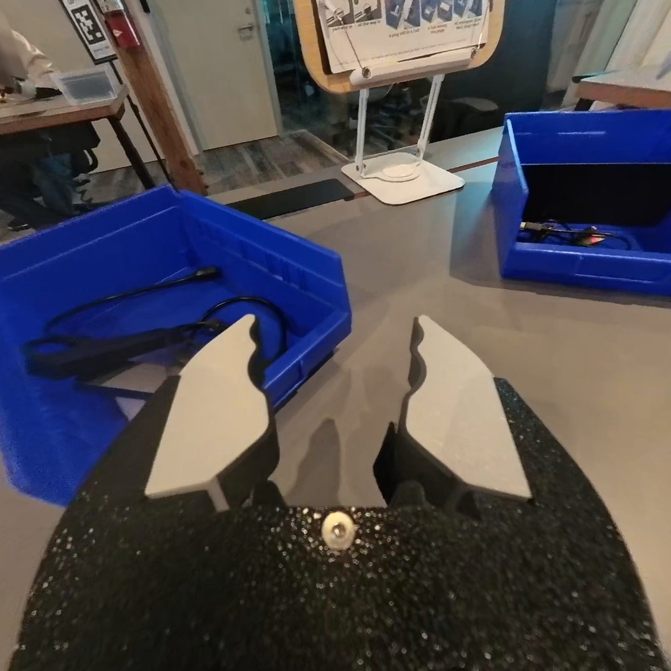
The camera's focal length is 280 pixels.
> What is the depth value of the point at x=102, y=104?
1.169 m
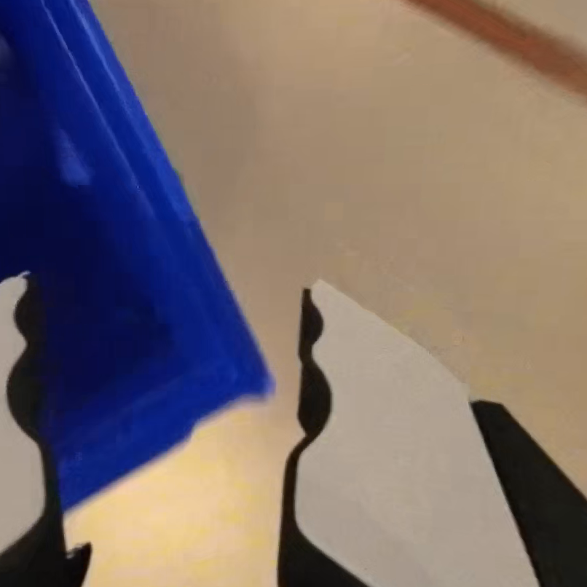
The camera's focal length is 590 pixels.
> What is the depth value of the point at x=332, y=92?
0.316 m
